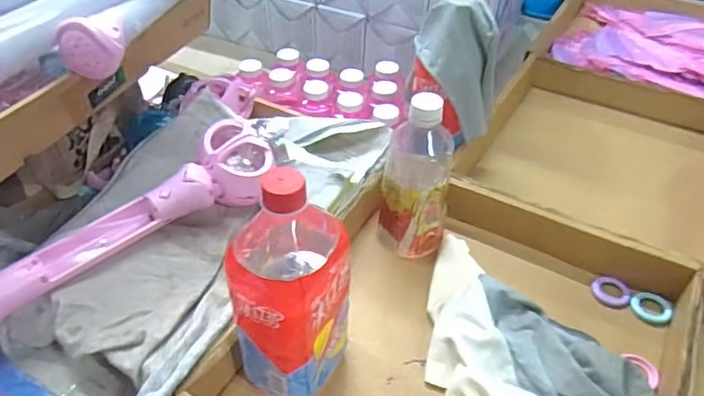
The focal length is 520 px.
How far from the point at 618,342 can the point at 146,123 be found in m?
0.590

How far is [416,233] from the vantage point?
1.841ft

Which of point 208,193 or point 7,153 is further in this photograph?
point 208,193

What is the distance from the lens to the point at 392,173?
0.531 meters

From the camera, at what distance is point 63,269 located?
476mm

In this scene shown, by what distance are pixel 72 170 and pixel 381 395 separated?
17.45 inches

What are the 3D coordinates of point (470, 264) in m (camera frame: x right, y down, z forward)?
(0.128, 0.072, 0.566)

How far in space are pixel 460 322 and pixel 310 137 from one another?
31.1 centimetres

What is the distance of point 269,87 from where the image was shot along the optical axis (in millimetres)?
763

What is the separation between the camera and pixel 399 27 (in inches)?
31.23

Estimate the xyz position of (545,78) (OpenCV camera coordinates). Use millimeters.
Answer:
(295, -182, 804)

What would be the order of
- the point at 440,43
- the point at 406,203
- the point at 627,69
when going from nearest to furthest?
1. the point at 406,203
2. the point at 440,43
3. the point at 627,69

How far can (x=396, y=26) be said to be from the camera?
0.795 meters

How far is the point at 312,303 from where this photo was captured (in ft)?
1.236

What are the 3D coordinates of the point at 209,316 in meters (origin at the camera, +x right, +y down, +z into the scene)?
(-0.130, 0.108, 0.471)

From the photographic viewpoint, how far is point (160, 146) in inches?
24.17

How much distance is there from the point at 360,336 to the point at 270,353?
0.135 metres

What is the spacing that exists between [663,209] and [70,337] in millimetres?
644

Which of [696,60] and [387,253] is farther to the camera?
[696,60]

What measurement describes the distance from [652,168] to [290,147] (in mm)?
460

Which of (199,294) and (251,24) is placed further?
(251,24)

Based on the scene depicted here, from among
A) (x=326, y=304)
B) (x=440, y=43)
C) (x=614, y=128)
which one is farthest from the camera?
(x=614, y=128)

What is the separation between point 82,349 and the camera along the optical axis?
1.438 feet
